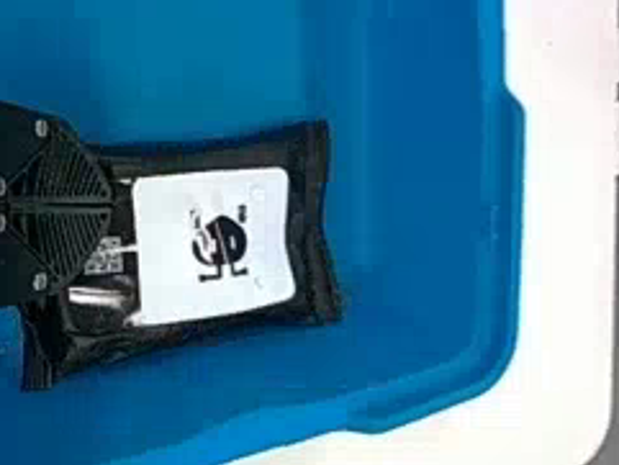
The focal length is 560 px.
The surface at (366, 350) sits 24.1 centimetres from the camera.
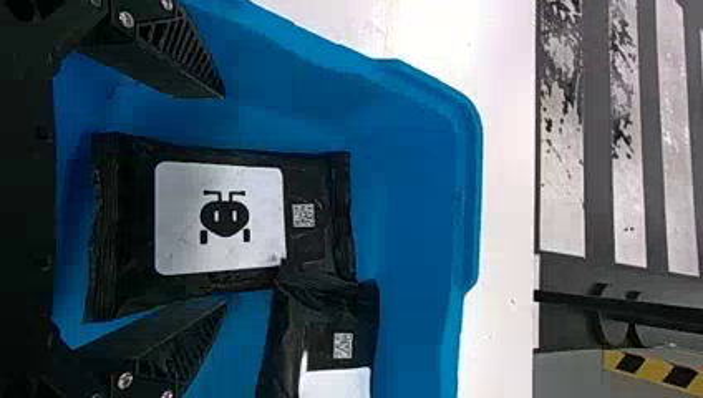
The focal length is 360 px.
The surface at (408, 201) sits 25.4 centimetres from the camera.
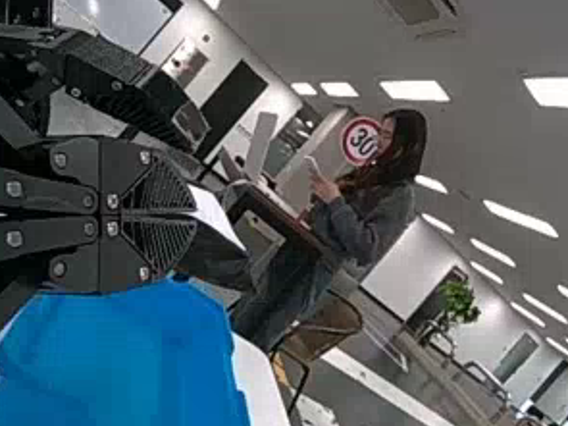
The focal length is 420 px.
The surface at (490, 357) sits 607.1 centimetres from the camera.
